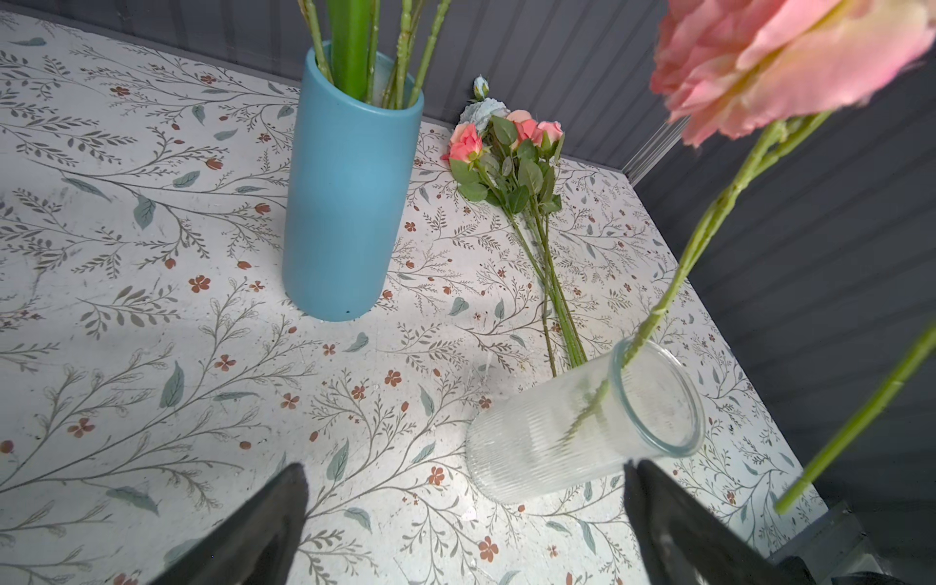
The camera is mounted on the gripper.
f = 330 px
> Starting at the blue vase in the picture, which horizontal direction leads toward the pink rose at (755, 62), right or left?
right
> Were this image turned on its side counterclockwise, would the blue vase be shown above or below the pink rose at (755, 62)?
below
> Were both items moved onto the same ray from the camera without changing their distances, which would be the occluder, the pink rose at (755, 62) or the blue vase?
the pink rose
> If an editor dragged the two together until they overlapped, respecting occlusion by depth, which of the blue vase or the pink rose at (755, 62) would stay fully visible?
the pink rose
